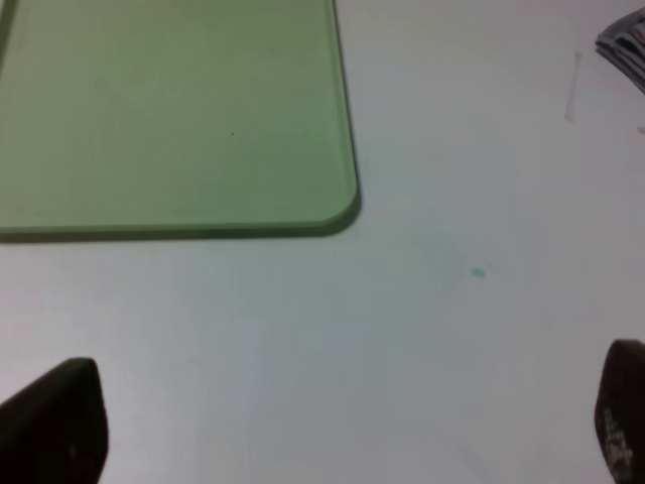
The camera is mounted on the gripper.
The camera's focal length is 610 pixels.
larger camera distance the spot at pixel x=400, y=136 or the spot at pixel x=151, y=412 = The spot at pixel x=400, y=136.
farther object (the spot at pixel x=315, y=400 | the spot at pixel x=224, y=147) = The spot at pixel x=224, y=147.
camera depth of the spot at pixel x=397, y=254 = 0.419 m.
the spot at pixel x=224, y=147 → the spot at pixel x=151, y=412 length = 0.196 m.
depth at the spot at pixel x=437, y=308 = 0.400 m.
